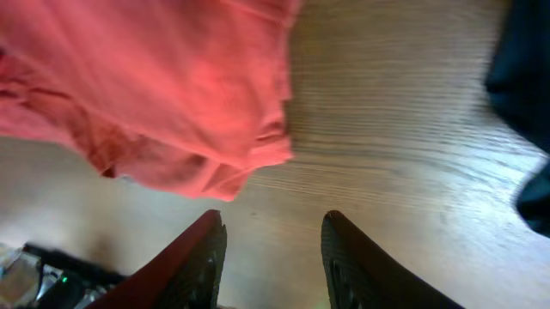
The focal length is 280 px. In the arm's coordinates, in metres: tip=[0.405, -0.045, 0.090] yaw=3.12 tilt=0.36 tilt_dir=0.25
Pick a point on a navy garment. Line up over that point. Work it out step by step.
Navy garment: pixel (518, 76)
Going straight down, the gripper lands at: (329, 131)
Error right in the picture ≈ 0.081 m
Error up in the picture ≈ 0.047 m
Picture right, in the arm's axes = (cos(yaw), sin(yaw)) = (cos(3.12), sin(3.12)) = (-1.000, 0.022)
Picture up, in the arm's axes = (-sin(yaw), cos(yaw)) = (-0.022, -1.000)
Move = error right × picture right + error up × picture up = 0.081 × (-1.000, 0.022) + 0.047 × (-0.022, -1.000) = (-0.082, -0.045) m
New position = tip + move = (0.405, -0.045) + (-0.082, -0.045) = (0.323, -0.090) m
Distance to move = √((-0.082)² + (-0.045)²) = 0.094 m
Lined up already (within 0.02 m)? 0.094 ≥ 0.02, so no
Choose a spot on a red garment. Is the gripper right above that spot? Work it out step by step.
Red garment: pixel (143, 81)
Going straight down, the gripper lands at: (329, 131)
Error right in the picture ≈ -0.087 m
Error up in the picture ≈ 0.038 m
Picture right, in the arm's axes = (cos(yaw), sin(yaw)) = (cos(3.12), sin(3.12)) = (-1.000, 0.022)
Picture up, in the arm's axes = (-sin(yaw), cos(yaw)) = (-0.022, -1.000)
Move = error right × picture right + error up × picture up = -0.087 × (-1.000, 0.022) + 0.038 × (-0.022, -1.000) = (0.086, -0.040) m
New position = tip + move = (0.405, -0.045) + (0.086, -0.040) = (0.491, -0.085) m
Distance to move = √(0.086² + (-0.040)²) = 0.095 m
Lined up (within 0.02 m)? 0.095 ≥ 0.02, so no
